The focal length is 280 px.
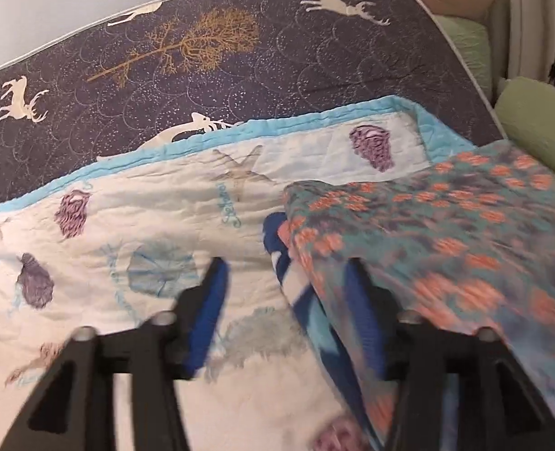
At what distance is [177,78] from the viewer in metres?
0.515

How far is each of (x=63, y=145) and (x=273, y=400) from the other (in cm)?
62.9

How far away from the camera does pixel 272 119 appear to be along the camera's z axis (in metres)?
0.473

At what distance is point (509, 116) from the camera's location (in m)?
0.609

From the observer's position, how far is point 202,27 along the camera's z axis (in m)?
0.545

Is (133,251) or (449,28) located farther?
(449,28)

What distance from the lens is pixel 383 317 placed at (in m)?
0.079

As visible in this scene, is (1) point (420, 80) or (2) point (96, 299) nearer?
(2) point (96, 299)

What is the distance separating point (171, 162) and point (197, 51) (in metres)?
0.316

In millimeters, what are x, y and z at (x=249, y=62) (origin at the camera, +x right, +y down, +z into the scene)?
(-64, -353, 533)

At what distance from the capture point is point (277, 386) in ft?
0.645

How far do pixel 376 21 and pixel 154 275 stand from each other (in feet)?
2.593

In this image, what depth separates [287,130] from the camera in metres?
0.464

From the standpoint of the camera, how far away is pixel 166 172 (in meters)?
0.408

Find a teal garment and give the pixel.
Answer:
(456, 235)

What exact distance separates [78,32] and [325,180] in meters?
0.839

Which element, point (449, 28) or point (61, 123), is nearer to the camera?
point (61, 123)

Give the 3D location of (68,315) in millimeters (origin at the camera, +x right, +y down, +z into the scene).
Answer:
(-305, 142, 312)
